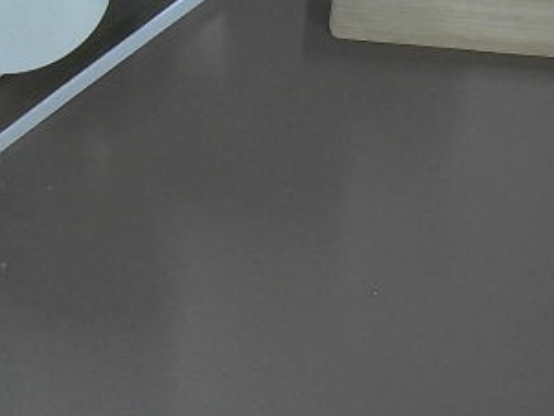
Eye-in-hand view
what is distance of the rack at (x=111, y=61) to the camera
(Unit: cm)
41.1
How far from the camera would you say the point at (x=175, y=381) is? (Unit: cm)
39.4
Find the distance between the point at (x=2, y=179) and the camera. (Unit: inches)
16.4
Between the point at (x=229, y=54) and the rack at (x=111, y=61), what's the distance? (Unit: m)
0.056
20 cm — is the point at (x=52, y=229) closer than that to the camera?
no
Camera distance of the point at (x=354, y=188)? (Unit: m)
0.389
